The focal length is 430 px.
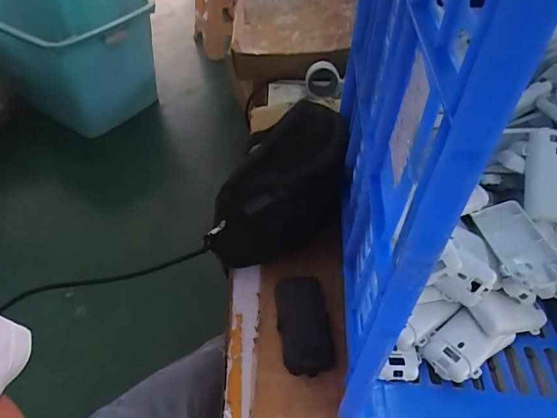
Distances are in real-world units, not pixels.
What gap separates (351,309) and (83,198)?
165.4 cm

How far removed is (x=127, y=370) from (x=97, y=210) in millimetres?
987

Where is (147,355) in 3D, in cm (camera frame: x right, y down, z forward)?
(-31.9, 35.6, 100.4)

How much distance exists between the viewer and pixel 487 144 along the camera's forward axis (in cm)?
17.0

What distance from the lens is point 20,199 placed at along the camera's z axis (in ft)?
5.331

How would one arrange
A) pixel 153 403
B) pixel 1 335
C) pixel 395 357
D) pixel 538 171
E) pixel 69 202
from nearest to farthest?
pixel 1 335, pixel 395 357, pixel 538 171, pixel 153 403, pixel 69 202

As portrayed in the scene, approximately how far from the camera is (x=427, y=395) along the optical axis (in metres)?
0.386

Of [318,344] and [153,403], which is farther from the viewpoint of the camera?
[153,403]

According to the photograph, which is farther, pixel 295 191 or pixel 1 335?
pixel 295 191

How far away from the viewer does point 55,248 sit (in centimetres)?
165.9

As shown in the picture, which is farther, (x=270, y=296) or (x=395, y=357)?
(x=270, y=296)

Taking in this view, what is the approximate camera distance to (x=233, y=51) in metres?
0.832

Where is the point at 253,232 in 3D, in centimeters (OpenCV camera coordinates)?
(-2.9, 2.7, 48.7)

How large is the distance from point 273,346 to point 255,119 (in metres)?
0.405

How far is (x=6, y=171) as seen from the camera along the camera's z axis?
161.6 cm

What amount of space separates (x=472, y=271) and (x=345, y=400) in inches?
6.56

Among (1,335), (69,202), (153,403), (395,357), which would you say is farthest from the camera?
(69,202)

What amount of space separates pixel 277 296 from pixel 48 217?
151.4 centimetres

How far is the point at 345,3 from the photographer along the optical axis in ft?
3.160

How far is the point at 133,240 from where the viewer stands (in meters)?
1.772

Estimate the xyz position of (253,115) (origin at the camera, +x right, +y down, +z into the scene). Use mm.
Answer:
(-43, -154, 713)

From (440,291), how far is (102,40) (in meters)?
1.978

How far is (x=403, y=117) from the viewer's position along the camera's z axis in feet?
1.007
